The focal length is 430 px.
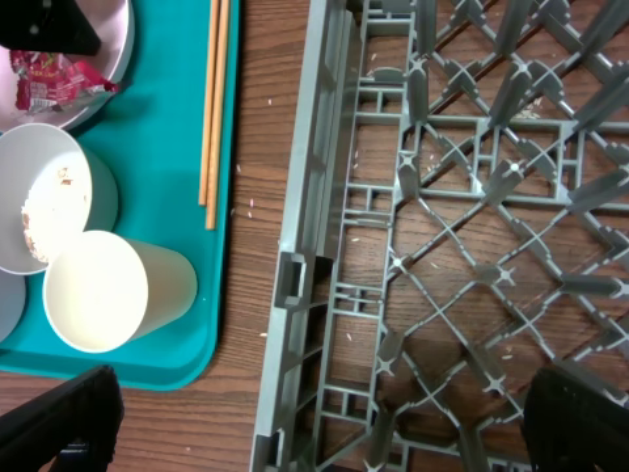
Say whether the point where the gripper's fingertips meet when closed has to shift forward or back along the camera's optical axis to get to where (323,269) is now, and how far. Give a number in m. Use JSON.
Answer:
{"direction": "forward", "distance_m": 0.207}

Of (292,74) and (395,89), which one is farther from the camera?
(292,74)

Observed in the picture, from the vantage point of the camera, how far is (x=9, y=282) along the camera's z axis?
1.213ft

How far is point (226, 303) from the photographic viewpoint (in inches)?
13.39

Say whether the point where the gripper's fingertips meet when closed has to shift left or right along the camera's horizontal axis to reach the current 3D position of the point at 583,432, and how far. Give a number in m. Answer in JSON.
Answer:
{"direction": "right", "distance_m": 0.046}

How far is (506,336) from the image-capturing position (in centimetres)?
26.6

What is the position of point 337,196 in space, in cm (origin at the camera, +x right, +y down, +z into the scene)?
(1.6, -2.7, 28.4)

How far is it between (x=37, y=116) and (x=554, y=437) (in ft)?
1.48

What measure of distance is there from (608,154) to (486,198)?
0.266ft

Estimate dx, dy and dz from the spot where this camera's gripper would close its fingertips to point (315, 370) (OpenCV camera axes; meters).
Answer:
(-0.001, 0.061, 0.207)

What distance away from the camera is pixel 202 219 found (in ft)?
1.15

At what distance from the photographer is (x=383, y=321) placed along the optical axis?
29.5 centimetres

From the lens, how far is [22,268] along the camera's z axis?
0.35m

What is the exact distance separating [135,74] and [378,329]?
303mm

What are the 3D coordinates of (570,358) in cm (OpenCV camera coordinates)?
(16.2, 7.8, 26.5)

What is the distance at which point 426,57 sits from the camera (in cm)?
30.4

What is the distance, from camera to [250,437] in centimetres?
32.6

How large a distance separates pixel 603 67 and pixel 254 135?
25.0 centimetres

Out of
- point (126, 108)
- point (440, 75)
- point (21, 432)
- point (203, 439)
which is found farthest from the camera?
point (126, 108)

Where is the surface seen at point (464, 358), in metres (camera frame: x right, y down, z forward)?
(0.099, 0.081, 0.278)

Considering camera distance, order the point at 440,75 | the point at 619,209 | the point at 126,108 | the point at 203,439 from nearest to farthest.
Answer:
1. the point at 619,209
2. the point at 440,75
3. the point at 203,439
4. the point at 126,108

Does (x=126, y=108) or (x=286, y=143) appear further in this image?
(x=126, y=108)

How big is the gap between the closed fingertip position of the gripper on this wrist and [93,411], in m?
0.05

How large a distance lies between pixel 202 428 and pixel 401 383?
162mm

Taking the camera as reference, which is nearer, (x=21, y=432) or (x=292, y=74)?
(x=21, y=432)

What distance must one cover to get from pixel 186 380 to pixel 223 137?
0.630 ft

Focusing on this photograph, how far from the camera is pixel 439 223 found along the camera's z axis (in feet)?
0.97
